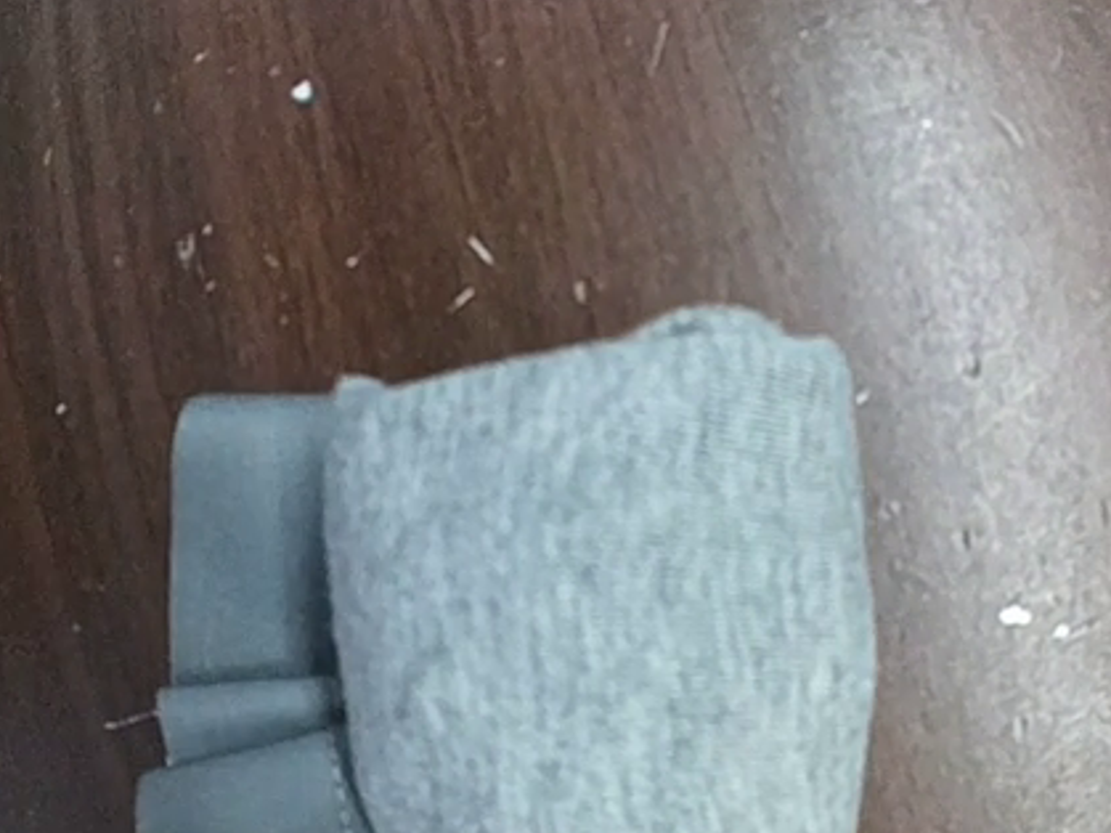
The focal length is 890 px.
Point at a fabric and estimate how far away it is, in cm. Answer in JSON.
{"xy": [603, 592], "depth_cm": 6.6}
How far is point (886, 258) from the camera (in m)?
0.113
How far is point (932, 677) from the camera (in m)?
0.110
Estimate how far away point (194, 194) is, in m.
0.109
